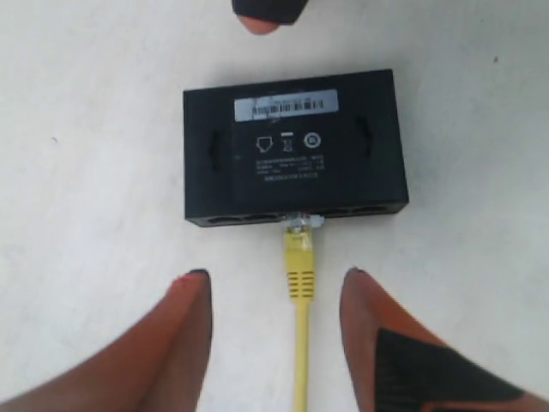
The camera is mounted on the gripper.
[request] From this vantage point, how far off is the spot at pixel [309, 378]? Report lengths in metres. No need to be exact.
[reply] Looks like 0.16 m.
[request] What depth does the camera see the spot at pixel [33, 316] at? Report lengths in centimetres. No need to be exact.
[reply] Estimated at 18 cm.
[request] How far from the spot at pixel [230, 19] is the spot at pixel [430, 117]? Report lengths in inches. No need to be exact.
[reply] About 4 in apart.
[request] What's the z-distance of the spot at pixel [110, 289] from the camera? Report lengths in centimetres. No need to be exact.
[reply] Roughly 18 cm.
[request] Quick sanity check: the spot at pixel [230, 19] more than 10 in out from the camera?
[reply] no
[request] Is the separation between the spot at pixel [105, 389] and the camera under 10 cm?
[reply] yes
